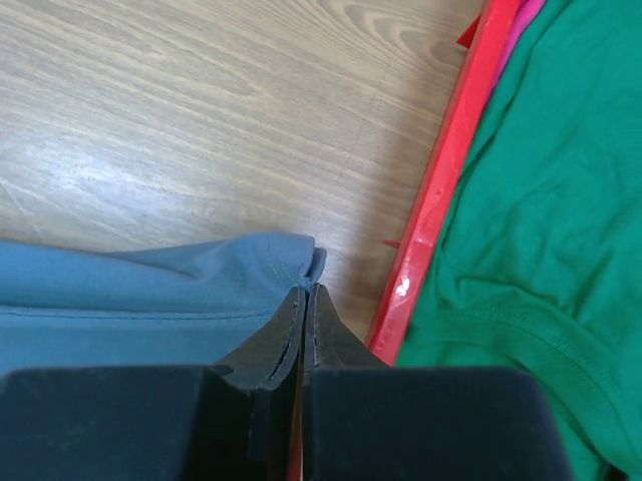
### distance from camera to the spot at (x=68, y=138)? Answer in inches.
It's roughly 9.8 in from the lens.

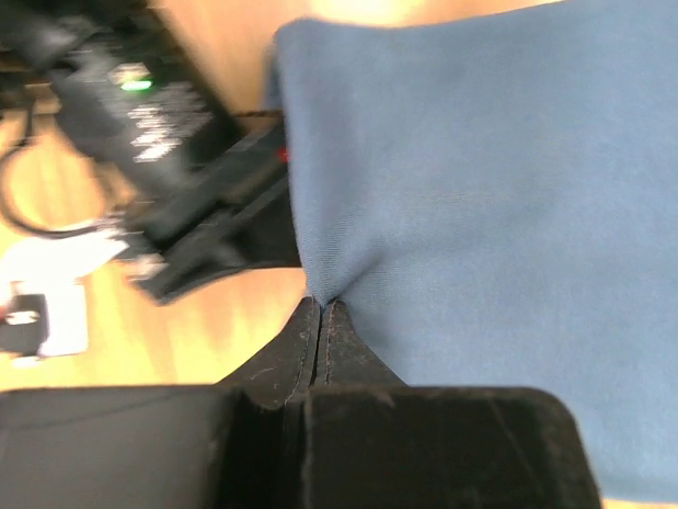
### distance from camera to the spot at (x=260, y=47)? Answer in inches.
It's roughly 10.0 in from the lens.

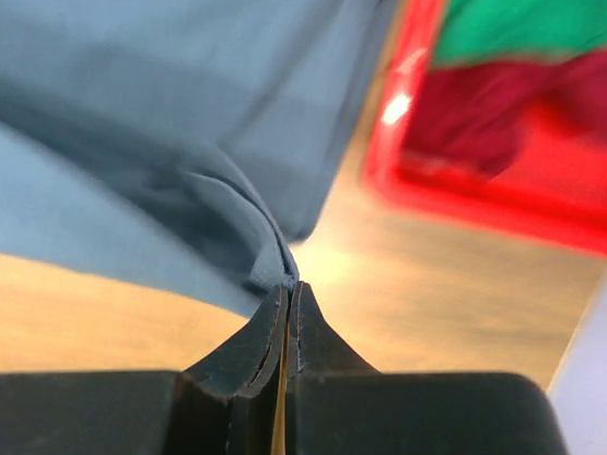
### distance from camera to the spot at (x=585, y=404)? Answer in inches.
It's roughly 15.3 in from the lens.

